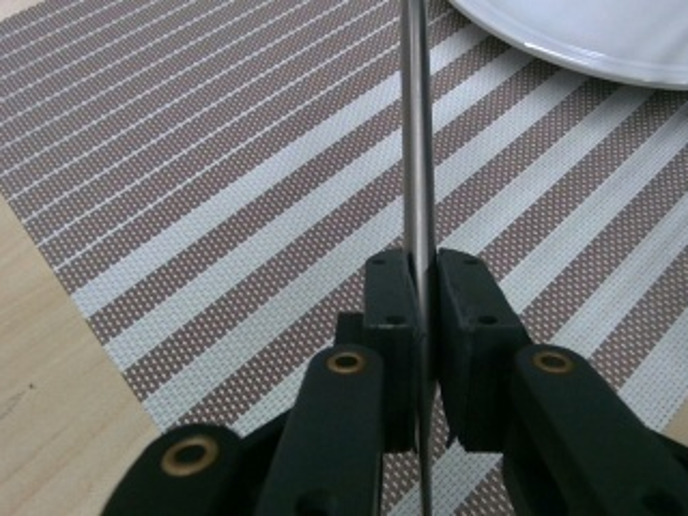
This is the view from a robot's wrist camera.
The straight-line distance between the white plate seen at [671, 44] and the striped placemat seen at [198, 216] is 20 cm.
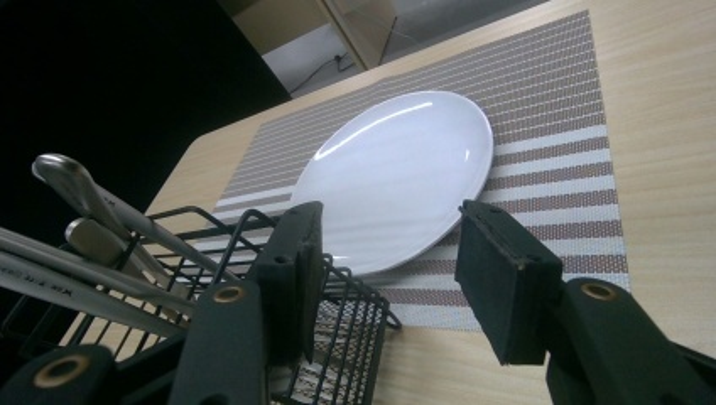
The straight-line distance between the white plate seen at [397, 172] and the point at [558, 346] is 27 cm.
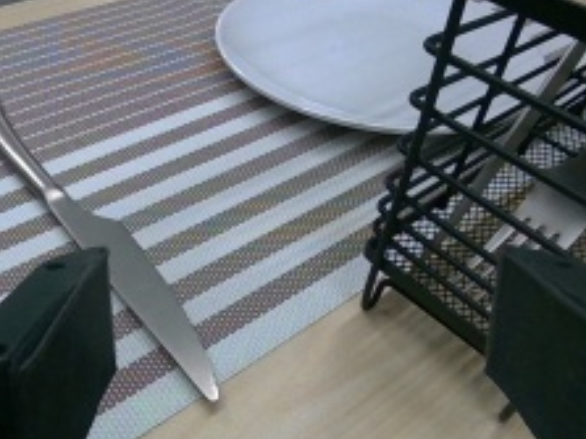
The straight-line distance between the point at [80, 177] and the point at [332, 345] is 15 cm.
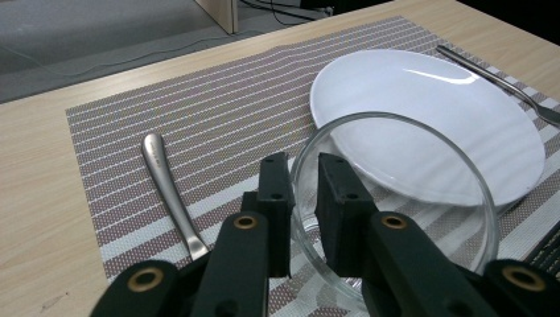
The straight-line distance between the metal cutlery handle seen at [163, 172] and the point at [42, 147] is 11 cm.
